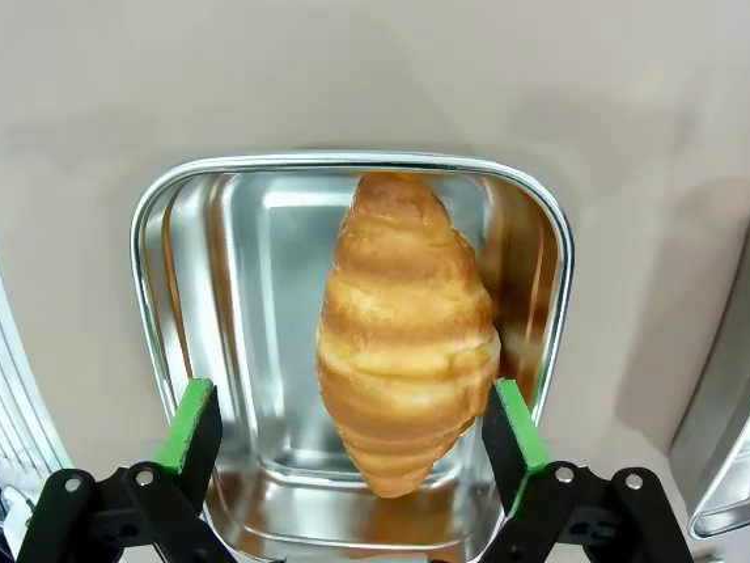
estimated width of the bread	6.4 cm.
